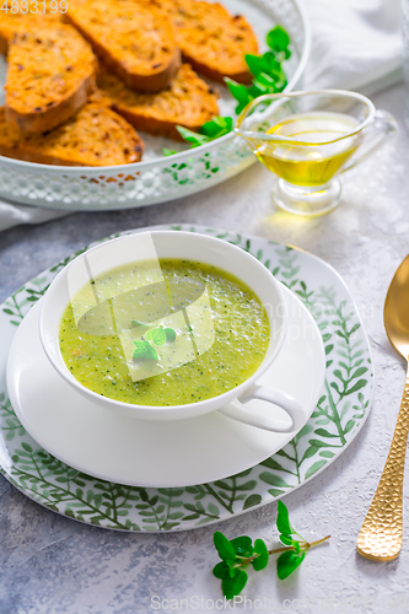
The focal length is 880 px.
(1) How far is the white saucer from where the picture was taken? Answer in inches. No need to be exact.
Solution: 18 inches
(2) For this image, determine the depth of the bowl handle near x=267, y=420. Answer in inches. No need to be exact.
Solution: 17 inches
(3) The toasted ciabatta slice near x=163, y=103 — depth? Answer in inches. No need to be exact.
Solution: 26 inches
(4) Where along the depth axis is the white ceramic rim near x=165, y=409, counting from the camera? Answer in inches. No need to be exact.
Solution: 17 inches
(5) The toasted ciabatta slice near x=163, y=103 and the white ceramic rim near x=165, y=409: distance? Answer in inches. No need to be exact.
Solution: 12 inches
(6) Depth check: which is nearer the camera, pixel x=237, y=60 or pixel x=213, y=435?
Solution: Pixel x=213, y=435
